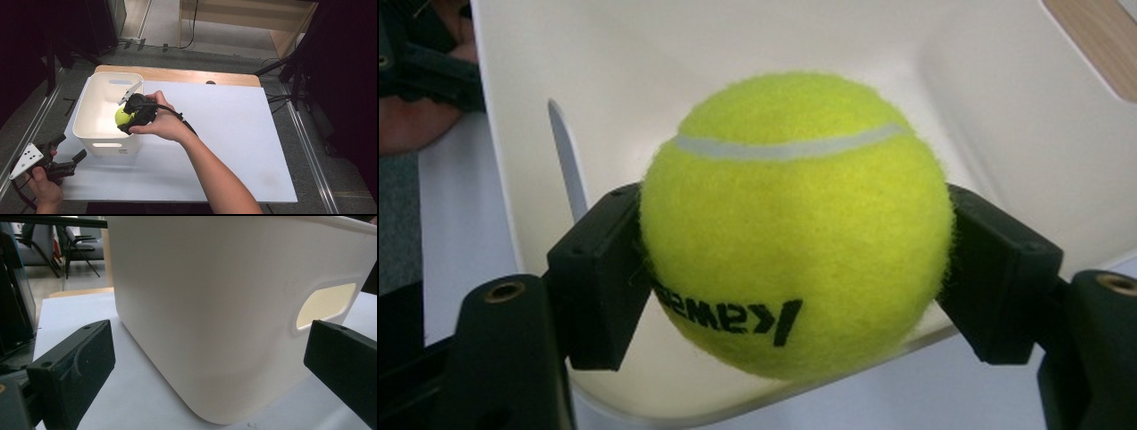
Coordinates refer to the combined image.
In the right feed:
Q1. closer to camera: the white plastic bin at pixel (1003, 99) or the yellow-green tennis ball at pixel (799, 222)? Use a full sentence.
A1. Comparing how far the white plastic bin at pixel (1003, 99) and the yellow-green tennis ball at pixel (799, 222) are from the camera, the nearer is the yellow-green tennis ball.

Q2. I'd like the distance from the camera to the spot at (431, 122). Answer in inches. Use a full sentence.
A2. In camera coordinates, the spot at (431, 122) has a depth of 10.2 in.

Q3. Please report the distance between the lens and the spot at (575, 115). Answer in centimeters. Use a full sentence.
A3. From the lens, the spot at (575, 115) is about 18.2 cm away.

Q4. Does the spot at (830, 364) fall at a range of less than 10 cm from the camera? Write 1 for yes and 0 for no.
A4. 1

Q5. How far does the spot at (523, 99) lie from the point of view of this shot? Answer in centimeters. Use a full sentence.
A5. The depth of the spot at (523, 99) is 13.0 cm.

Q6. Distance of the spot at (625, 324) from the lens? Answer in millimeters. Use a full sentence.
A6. In camera coordinates, the spot at (625, 324) has a depth of 80 mm.

